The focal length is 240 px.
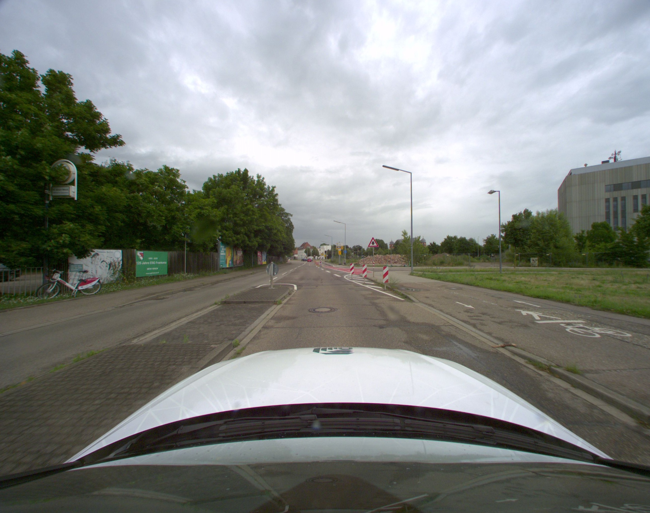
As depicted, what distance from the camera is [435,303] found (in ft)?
25.6

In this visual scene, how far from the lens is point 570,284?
11113mm

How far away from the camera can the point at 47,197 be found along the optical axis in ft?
33.8

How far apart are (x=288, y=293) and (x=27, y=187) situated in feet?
32.2

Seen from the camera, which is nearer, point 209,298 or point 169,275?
point 209,298

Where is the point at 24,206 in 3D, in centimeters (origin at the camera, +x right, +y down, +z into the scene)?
(-1021, -162, 813)

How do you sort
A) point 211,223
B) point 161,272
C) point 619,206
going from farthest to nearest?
point 619,206 → point 211,223 → point 161,272

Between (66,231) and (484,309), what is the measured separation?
47.1 feet

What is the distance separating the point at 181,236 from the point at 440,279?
1760cm

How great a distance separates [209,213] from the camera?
62.2ft

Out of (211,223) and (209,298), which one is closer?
(209,298)

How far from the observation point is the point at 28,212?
820 cm

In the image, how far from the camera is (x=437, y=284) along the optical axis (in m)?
12.5

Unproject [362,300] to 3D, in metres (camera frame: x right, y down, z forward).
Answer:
(1.14, 1.57, 8.53)

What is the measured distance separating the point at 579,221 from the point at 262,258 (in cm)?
8274

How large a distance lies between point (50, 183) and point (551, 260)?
4987 cm

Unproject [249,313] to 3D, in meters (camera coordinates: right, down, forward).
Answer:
(-2.23, 1.60, 6.78)

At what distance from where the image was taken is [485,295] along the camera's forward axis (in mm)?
8707

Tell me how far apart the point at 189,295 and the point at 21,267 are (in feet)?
17.1

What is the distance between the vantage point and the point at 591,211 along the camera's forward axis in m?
64.1

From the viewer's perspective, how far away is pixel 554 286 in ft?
35.9

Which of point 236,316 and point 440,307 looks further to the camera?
point 440,307

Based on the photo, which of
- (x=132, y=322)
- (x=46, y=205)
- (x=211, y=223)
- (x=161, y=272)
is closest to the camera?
(x=132, y=322)
